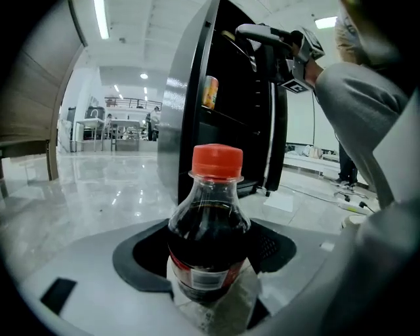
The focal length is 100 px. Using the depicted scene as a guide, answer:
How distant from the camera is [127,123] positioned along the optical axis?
1.76m

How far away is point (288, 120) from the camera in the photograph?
2.66 m

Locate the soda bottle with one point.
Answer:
(208, 222)

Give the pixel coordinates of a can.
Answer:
(208, 92)

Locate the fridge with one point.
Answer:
(229, 111)
